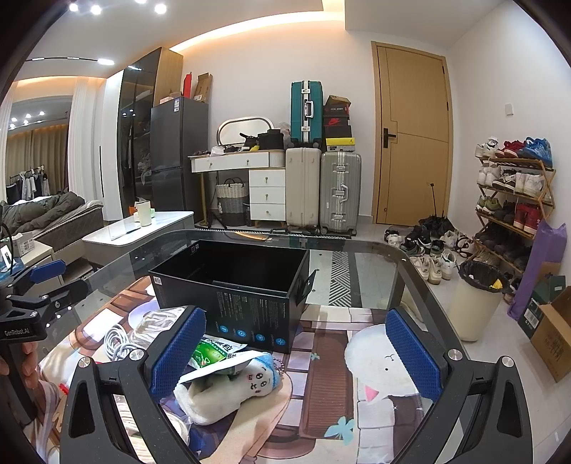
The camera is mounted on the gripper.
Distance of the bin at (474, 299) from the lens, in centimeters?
~59.9 cm.

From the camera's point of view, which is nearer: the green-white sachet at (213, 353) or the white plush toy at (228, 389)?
The white plush toy.

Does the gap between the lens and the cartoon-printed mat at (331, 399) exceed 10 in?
No.

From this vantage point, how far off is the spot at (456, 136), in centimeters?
~166.9 cm.

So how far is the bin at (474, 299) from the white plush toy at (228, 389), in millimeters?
~859 mm.

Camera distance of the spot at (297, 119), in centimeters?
~165.8 cm.

